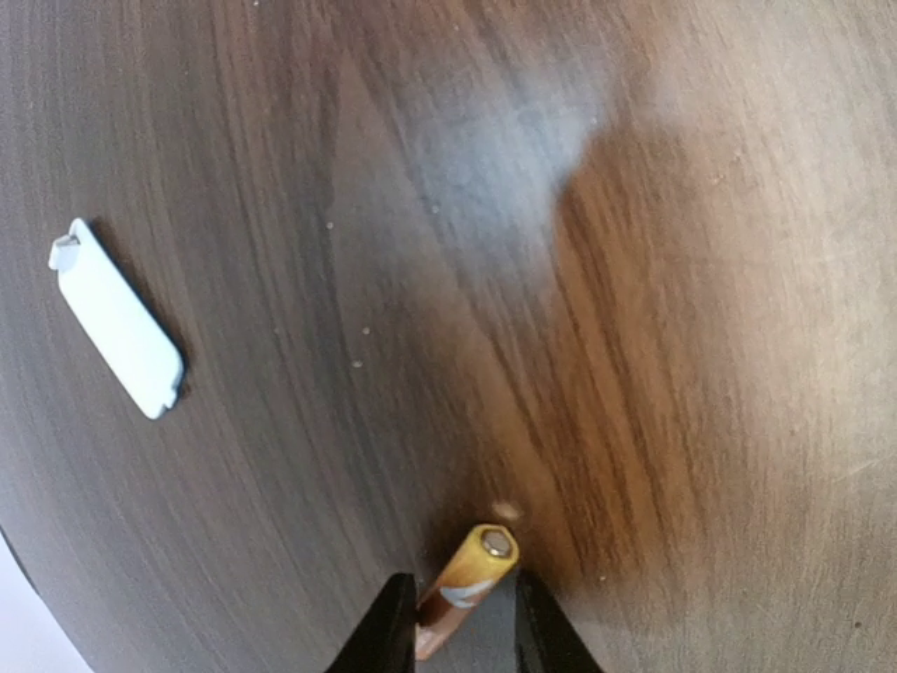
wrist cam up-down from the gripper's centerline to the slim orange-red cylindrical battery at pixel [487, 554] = up 14 mm
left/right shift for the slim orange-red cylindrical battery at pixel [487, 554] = right 4 mm
